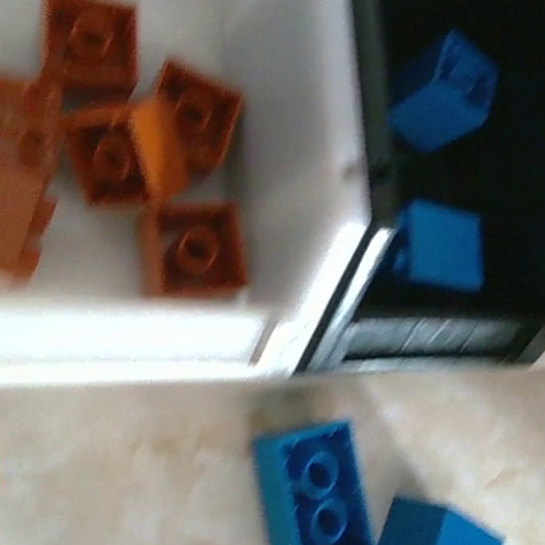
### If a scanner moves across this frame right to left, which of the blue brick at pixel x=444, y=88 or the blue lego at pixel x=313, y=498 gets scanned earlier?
the blue brick

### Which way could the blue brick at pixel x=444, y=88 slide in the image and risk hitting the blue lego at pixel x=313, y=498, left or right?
left

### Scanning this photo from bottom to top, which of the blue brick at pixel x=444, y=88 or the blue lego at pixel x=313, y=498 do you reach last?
the blue brick

